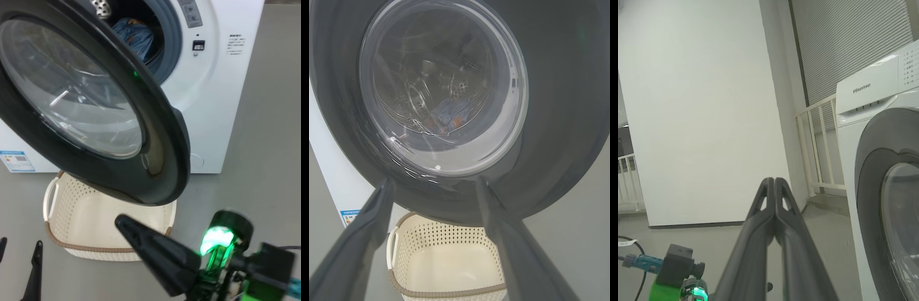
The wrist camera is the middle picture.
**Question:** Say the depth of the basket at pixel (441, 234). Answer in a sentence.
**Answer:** From the viewpoint of this photo, the basket at pixel (441, 234) is 57.7 cm away.

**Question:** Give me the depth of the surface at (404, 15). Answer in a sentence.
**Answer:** The estimated depth of the surface at (404, 15) from the camera is 34.3 cm.

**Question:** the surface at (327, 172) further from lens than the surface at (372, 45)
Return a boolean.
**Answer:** True

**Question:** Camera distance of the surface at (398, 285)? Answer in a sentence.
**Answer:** The distance from the camera to the surface at (398, 285) is 36.9 cm.

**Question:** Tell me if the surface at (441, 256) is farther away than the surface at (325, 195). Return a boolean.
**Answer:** False

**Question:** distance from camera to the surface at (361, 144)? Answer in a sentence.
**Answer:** In this image, the depth of the surface at (361, 144) is roughly 40.7 cm.

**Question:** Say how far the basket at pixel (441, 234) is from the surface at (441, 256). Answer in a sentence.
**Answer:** In the real scene, the basket at pixel (441, 234) and the surface at (441, 256) are separated by 6.0 cm, point to point.

